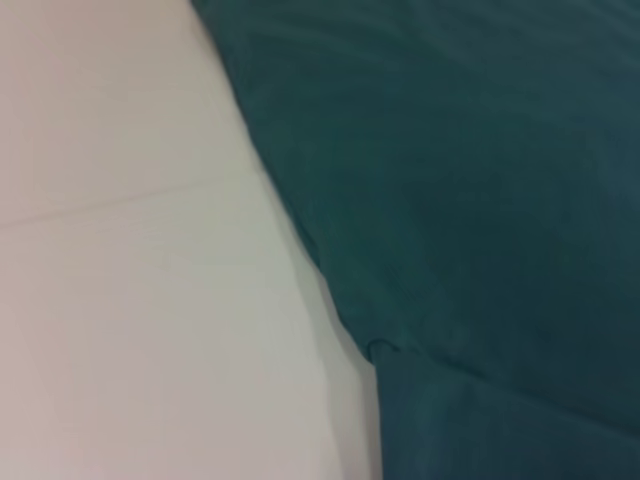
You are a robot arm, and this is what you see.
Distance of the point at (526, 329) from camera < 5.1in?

No.

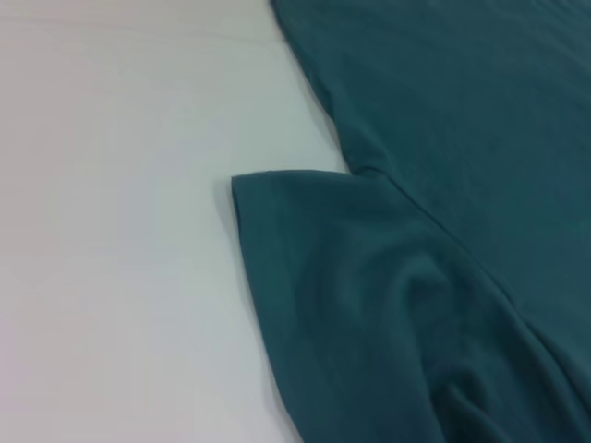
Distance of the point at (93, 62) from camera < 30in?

Yes.

